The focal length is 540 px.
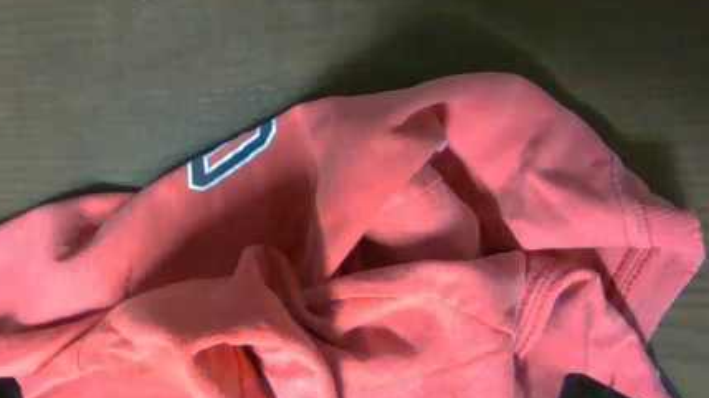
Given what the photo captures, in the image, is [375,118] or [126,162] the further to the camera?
[126,162]

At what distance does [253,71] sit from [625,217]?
0.15 metres

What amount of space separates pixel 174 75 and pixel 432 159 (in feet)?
0.38

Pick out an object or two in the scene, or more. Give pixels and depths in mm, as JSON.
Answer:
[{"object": "folds", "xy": [390, 326], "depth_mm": 186}, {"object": "dark-edged emblem", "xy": [228, 157], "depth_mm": 219}]

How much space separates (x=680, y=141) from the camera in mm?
225

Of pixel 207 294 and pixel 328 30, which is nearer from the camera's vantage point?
pixel 207 294

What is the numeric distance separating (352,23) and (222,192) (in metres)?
0.09

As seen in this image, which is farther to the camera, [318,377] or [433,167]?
[433,167]

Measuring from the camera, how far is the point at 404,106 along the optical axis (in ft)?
0.63

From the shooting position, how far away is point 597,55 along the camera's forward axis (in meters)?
0.22

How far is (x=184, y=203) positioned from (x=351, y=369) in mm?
97

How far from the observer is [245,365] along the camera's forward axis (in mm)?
177

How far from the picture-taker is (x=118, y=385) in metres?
0.23

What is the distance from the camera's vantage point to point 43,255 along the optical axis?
0.22 meters

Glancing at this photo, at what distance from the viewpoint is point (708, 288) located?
230 mm

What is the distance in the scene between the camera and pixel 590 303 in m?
0.21

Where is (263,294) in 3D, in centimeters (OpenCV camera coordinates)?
(-3.0, 3.2, 17.5)

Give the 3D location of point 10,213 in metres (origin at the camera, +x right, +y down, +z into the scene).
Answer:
(-0.163, 0.007, 0.235)
